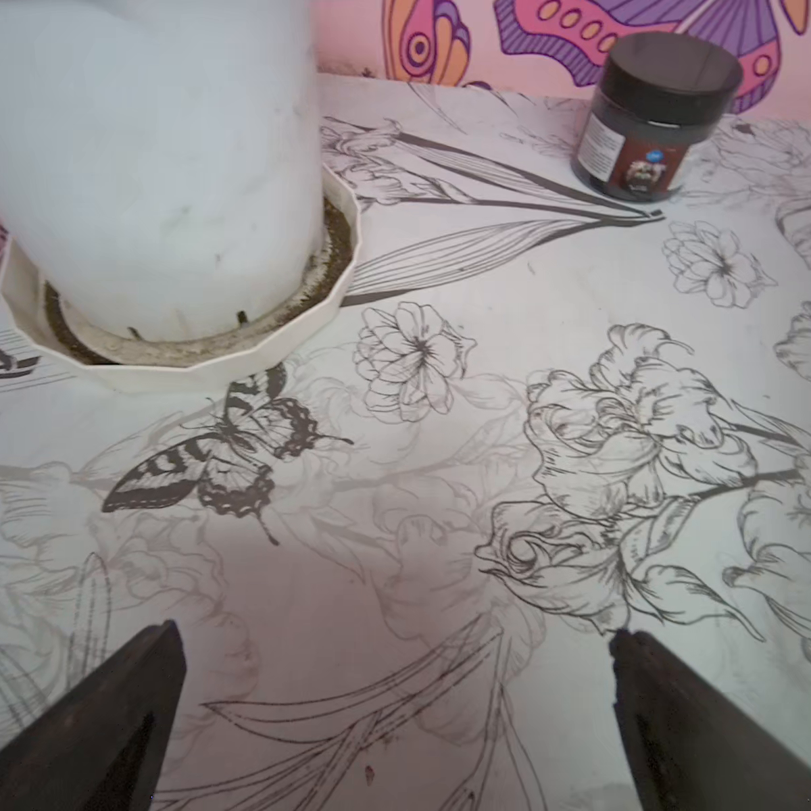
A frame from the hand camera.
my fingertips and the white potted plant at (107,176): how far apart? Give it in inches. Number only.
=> 6
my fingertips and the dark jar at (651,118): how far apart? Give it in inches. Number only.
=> 11
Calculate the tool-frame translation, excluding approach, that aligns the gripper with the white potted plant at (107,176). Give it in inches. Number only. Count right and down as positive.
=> (-4, -3)
